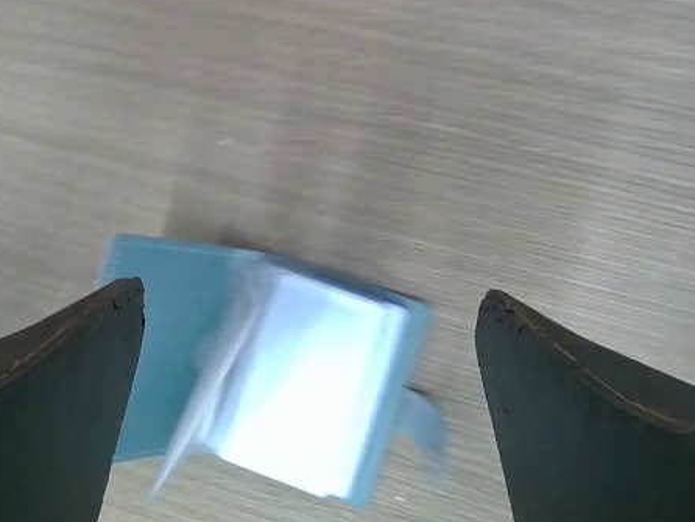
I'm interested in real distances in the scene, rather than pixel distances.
The distance from pixel (169,130) to pixel (72,257) is 8.2 cm.
Between pixel (293,58) and pixel (359,35), the distance is 3.2 cm.
Measured from the camera, pixel (293,58) is 27.8 cm away.
